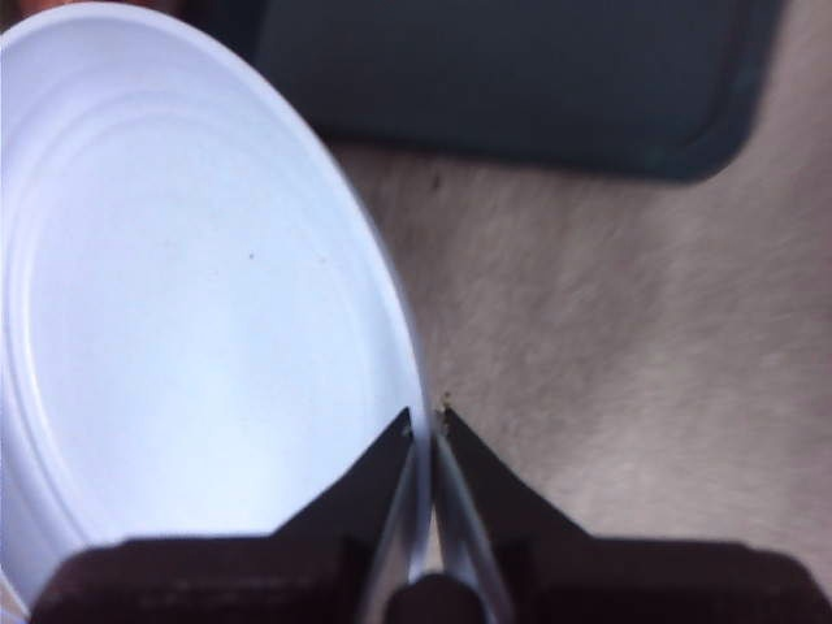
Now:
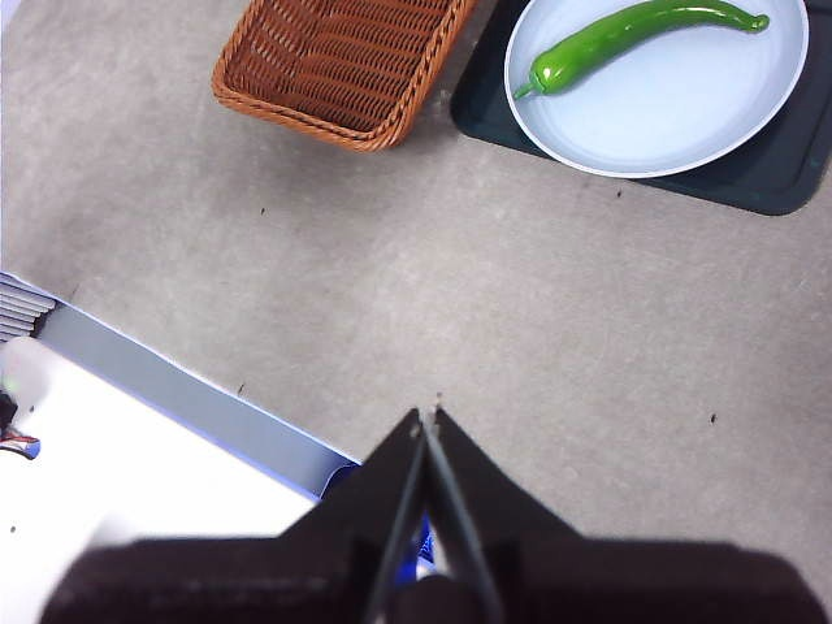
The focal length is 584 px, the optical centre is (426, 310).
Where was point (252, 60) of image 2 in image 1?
out of view
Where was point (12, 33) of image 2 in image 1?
out of view
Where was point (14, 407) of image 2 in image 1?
out of view
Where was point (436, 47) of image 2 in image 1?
out of view
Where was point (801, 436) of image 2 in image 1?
hidden
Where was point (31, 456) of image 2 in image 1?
out of view
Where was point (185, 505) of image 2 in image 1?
out of view
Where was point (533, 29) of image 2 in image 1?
out of view
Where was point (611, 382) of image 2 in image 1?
hidden
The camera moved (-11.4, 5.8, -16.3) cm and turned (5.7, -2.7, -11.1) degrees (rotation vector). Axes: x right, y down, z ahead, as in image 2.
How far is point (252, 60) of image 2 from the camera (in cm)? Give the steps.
Same point in image 1: out of view, so can't triangulate
Depth by eye ≈ 51.2 cm
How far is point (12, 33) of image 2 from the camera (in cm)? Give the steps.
Same point in image 1: out of view, so can't triangulate
Depth by eye ≈ 72.4 cm
